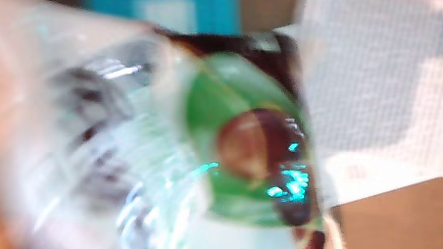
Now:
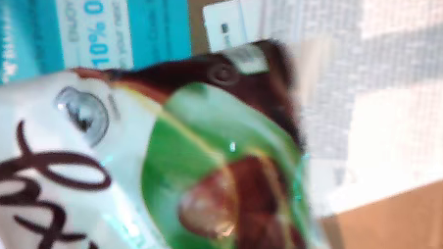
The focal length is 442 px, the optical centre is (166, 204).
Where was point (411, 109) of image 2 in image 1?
[420, 121]
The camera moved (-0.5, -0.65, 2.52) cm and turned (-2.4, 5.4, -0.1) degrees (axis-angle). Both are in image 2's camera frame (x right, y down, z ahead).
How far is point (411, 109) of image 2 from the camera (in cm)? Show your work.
In image 1: (420, 121)
Lens distortion: small
With the camera's turn undone = (420, 121) rotated by (2.4, -5.4, 0.1) degrees = (369, 106)
Shift in x = 369 - 411 = -42 px
Pixels from centre = 369 - 166 = 203 px
Depth = (focal length · move right - pixels from centre · move ahead) / shift = (442 · (-0.5) - 203 · 2.52) / (-42) = (-221 - 511.56) / (-42) = -732.56 / (-42) = 17.4 cm
